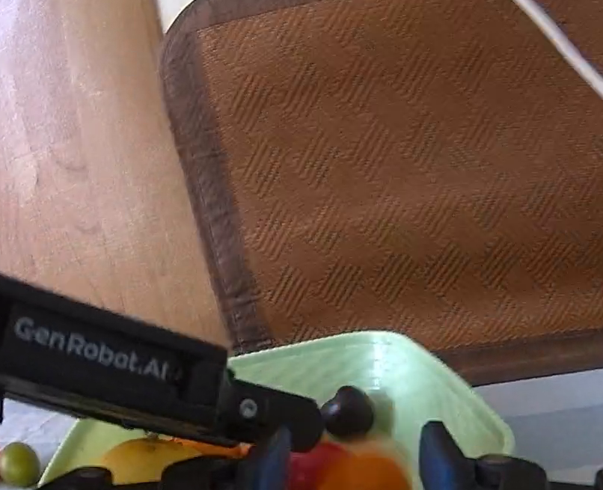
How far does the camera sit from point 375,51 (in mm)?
378

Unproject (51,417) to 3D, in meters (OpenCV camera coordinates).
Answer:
(-0.212, 0.138, 0.418)

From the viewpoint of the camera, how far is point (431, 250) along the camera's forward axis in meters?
0.40

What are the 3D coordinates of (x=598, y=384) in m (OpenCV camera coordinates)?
(0.179, 0.082, 0.296)

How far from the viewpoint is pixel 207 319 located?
18.28 inches

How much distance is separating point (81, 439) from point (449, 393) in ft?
0.56

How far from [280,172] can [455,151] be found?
0.424ft

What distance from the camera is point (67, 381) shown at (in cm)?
10.4

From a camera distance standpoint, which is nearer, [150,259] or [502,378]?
[502,378]

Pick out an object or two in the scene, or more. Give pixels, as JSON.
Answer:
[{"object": "small orange fruit", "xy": [364, 485]}]

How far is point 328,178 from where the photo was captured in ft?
1.34

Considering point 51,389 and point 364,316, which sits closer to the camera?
point 51,389

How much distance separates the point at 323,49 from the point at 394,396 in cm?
24.4

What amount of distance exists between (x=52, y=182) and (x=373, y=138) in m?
0.28

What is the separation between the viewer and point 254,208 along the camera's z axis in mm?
422

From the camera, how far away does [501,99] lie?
37.5cm

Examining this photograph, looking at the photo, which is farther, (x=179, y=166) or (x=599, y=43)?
(x=179, y=166)

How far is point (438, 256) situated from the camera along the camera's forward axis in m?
0.40
